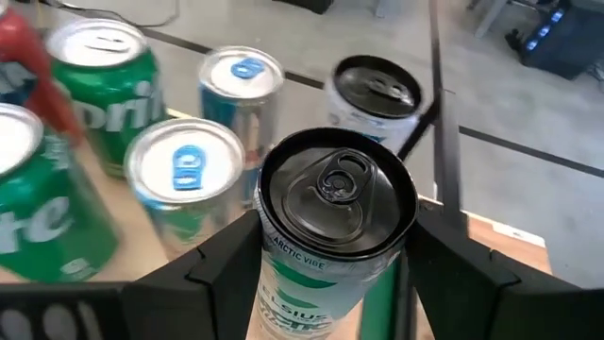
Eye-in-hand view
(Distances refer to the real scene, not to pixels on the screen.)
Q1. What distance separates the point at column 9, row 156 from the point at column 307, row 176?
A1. ~142 mm

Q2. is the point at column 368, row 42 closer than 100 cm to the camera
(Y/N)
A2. N

